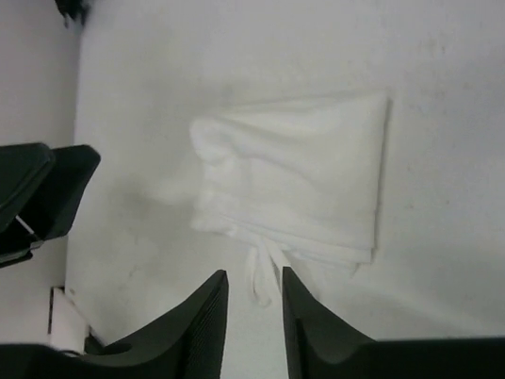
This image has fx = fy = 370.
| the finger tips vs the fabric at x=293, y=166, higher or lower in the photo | Lower |
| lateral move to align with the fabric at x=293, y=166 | Right 0.025 m |
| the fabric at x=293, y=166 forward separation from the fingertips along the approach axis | 0.121 m |
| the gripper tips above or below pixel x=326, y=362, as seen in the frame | Above |
